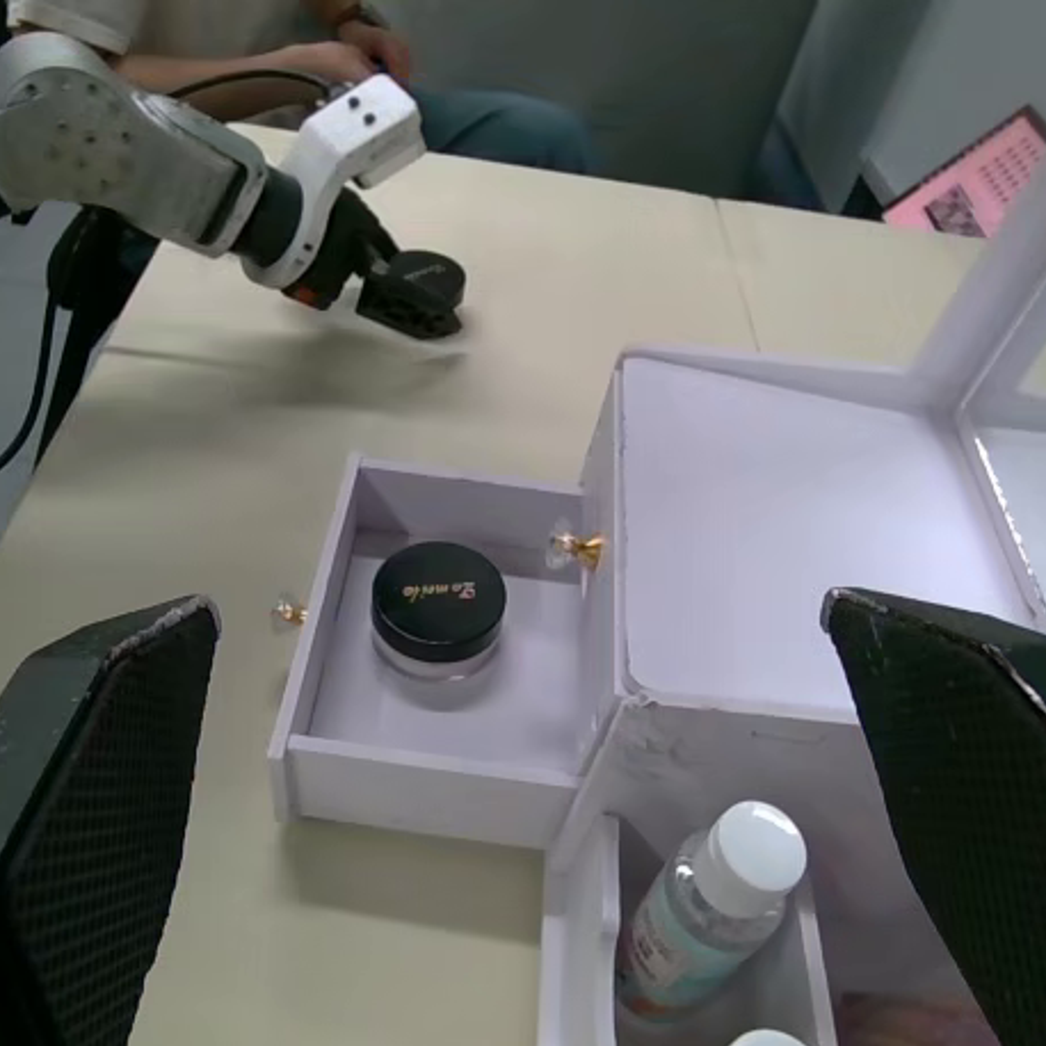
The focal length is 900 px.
Estimate the white cap at pixel (747, 866)'s real width, not how big it looks in the image.
=> about 2.7 centimetres
What is the distance between the camera and the white cap at pixel (747, 866)?
=> about 21.0 centimetres
Please work out how wide the round compact is.
=> about 4.9 centimetres
